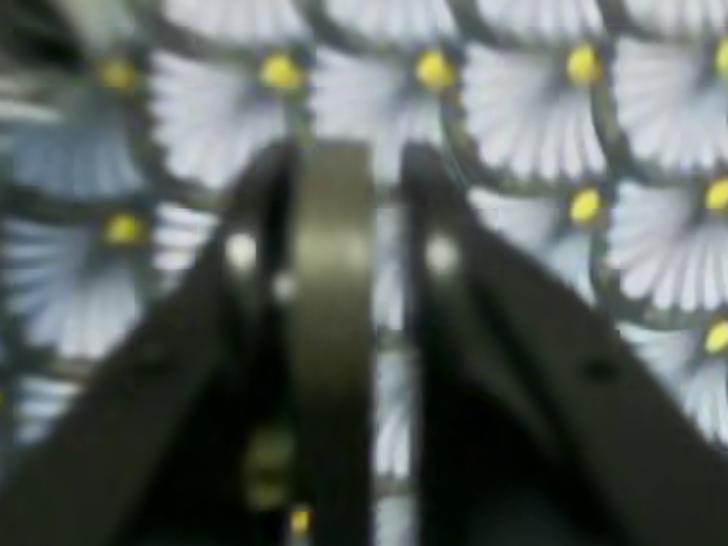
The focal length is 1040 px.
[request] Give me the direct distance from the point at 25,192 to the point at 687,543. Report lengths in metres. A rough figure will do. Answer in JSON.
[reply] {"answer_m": 0.15}
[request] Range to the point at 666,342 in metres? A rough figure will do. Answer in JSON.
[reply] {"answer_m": 0.20}
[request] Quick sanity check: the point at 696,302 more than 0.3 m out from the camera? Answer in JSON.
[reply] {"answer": false}
